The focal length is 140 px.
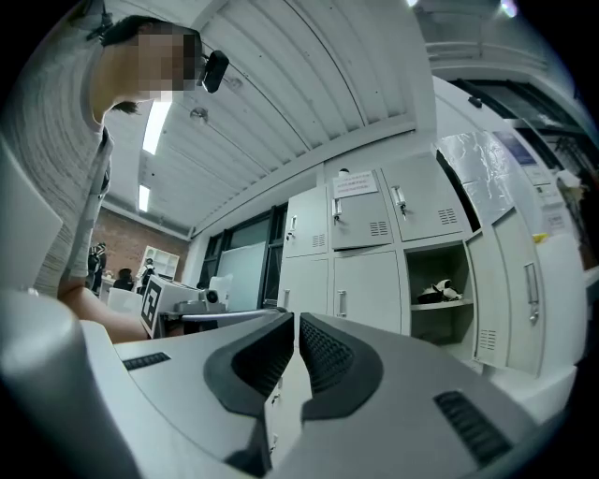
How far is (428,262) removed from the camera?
641 mm

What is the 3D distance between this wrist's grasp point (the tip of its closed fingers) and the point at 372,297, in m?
0.494

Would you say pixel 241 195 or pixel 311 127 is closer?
pixel 311 127

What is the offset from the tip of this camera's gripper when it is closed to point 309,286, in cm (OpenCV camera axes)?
(6.1, 16.8, 54.0)

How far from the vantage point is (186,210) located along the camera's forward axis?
277.2 centimetres

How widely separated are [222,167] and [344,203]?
199.8 centimetres

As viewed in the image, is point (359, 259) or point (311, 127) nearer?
point (359, 259)

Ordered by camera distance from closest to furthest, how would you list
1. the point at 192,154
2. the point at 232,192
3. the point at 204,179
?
the point at 192,154 → the point at 204,179 → the point at 232,192

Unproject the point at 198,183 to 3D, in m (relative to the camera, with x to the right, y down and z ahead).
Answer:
(-1.720, -0.979, 2.065)

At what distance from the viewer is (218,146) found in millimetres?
1478

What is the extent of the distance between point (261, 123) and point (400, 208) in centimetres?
160.5

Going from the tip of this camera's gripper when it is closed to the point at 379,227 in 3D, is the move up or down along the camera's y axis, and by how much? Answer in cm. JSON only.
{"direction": "up", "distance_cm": 10.4}

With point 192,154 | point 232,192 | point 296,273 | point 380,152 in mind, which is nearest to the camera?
point 296,273

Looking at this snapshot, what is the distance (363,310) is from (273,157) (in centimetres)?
193.7

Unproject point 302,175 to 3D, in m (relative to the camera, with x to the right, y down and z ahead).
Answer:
(0.062, -0.815, 1.682)

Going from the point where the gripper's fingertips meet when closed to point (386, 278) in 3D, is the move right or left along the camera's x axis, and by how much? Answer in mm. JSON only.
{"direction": "right", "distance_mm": 337}

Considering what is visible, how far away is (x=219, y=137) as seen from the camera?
1.365 m

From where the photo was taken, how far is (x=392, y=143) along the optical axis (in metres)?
1.100

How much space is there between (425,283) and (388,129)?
1469 millimetres

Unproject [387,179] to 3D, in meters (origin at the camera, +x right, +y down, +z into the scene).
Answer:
(0.435, -0.295, 0.584)

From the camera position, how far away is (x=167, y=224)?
3.012m

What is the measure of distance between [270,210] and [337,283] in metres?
2.002

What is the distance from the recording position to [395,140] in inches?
42.84

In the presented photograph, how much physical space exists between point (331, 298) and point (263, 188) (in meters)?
1.896

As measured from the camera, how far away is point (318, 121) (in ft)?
4.105

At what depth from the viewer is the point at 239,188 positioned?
89.56 inches
